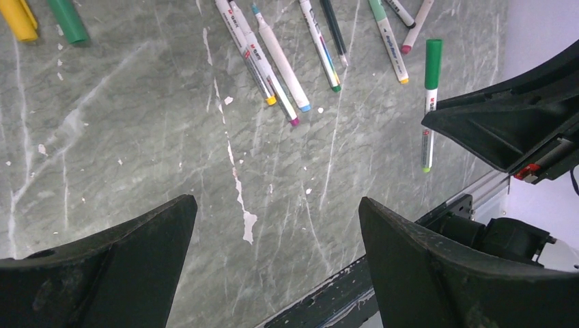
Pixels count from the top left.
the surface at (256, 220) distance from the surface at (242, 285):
7.4 cm
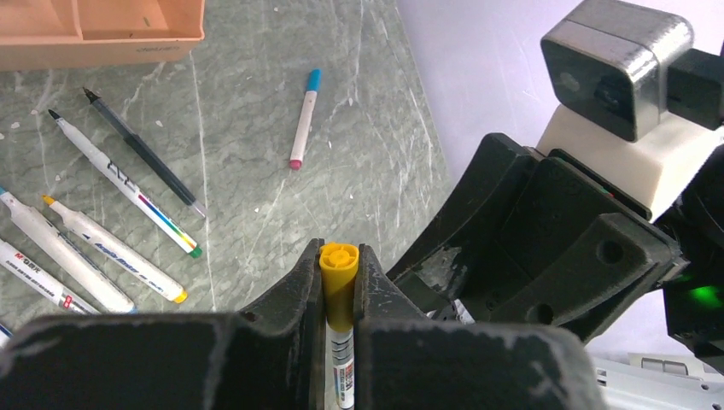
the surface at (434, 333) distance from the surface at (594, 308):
13.1 cm
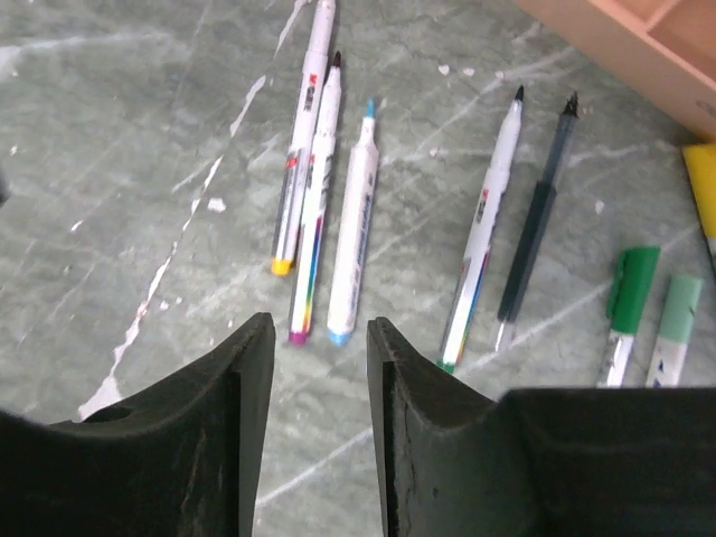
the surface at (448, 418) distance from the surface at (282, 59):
19.1 cm
